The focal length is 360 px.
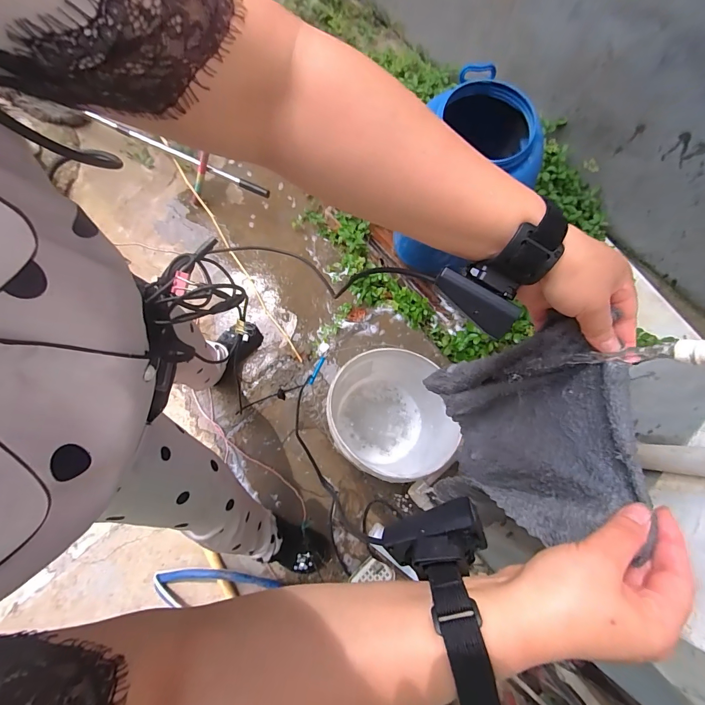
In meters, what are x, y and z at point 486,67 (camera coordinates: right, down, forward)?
(0.341, -0.723, 0.918)

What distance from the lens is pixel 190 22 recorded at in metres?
0.169

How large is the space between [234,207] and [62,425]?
1388 mm

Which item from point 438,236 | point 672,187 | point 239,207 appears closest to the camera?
point 438,236

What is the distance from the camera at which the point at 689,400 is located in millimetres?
428

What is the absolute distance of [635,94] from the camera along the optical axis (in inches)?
41.21

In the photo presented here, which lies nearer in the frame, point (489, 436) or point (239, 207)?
point (489, 436)

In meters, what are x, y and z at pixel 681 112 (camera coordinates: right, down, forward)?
(0.904, -0.659, 0.994)

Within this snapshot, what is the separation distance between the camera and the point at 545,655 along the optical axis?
0.202 m

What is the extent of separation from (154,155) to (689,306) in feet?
6.912

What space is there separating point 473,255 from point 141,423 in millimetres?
272

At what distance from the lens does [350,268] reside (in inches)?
50.70

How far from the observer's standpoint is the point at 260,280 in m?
1.342

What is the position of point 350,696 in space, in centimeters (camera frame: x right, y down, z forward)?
(-0.1, 19.4, 20.4)

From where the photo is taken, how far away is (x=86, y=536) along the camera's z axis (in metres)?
1.078

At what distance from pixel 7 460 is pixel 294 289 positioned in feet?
3.914

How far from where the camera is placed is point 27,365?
197 mm

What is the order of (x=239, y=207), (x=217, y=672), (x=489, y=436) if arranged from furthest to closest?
(x=239, y=207) → (x=489, y=436) → (x=217, y=672)

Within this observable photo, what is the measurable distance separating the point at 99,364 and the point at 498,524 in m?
0.532

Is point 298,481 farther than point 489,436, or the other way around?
point 298,481

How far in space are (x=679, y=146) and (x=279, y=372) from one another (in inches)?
53.84

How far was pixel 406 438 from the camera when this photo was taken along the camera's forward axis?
112.8cm

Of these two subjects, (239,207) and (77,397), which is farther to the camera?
(239,207)
